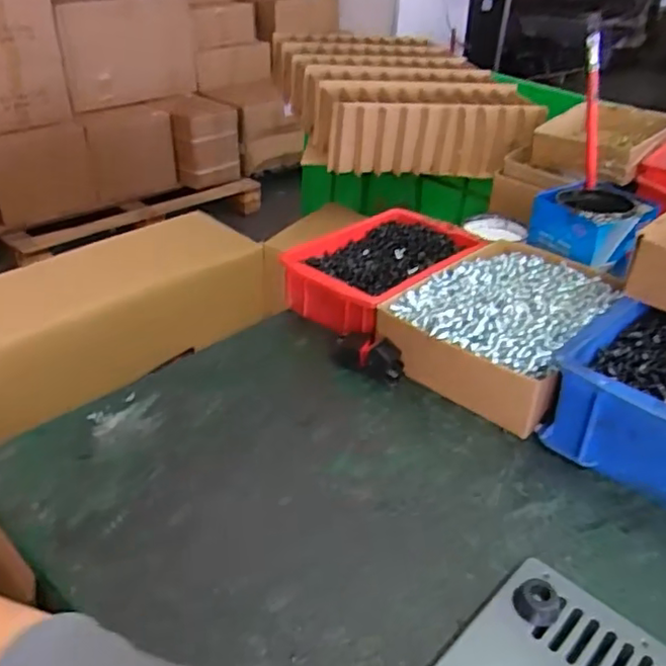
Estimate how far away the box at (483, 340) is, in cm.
60.1
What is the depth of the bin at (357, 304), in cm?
68.3
